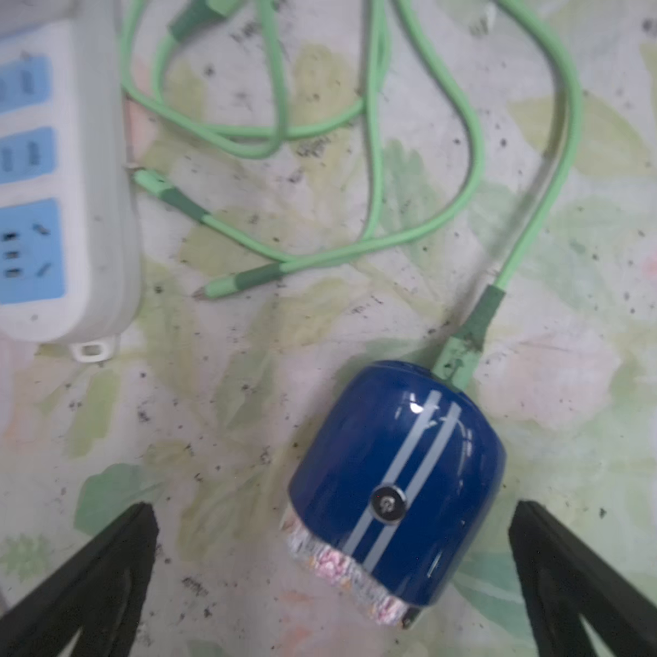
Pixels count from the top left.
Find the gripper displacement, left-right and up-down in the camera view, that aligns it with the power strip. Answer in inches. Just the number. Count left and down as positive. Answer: [4.0, -2.7]
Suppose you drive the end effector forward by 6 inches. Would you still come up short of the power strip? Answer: Nope
